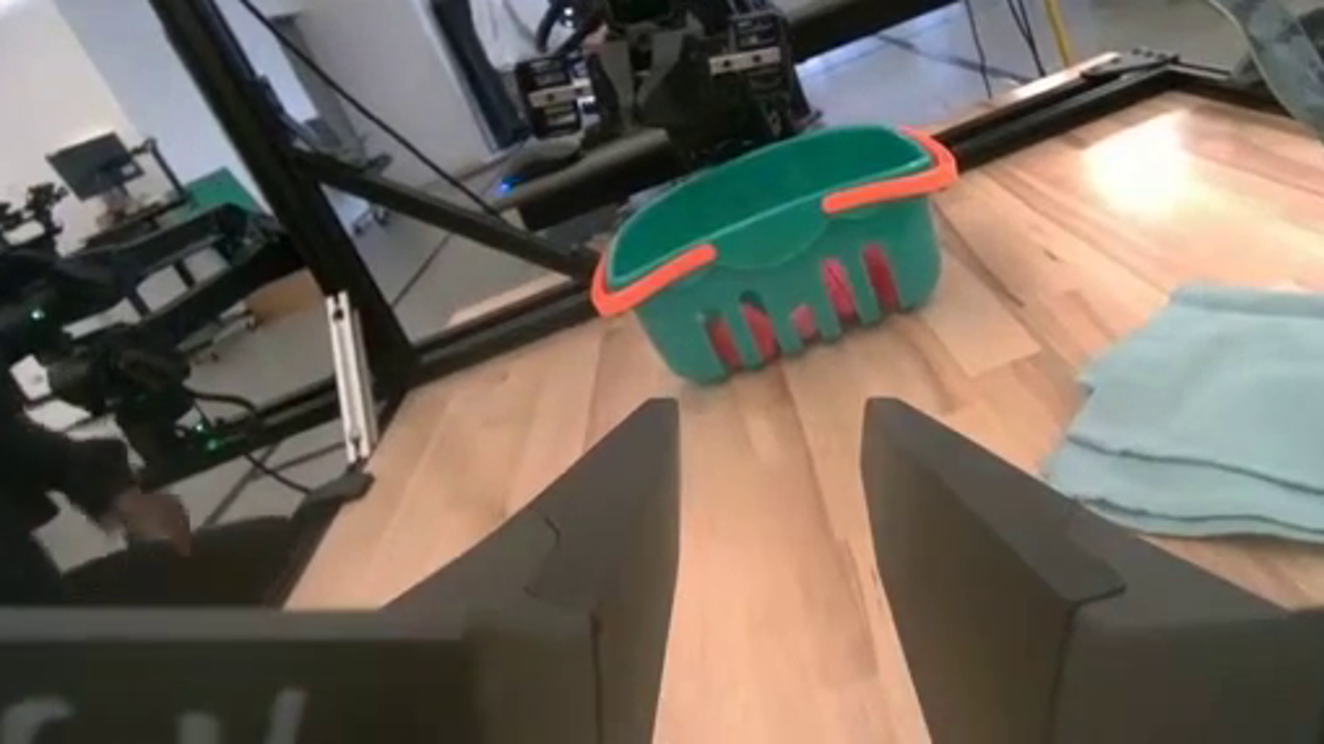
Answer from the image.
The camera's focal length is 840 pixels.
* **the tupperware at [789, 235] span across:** 20.8cm
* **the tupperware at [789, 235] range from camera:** 49.0cm
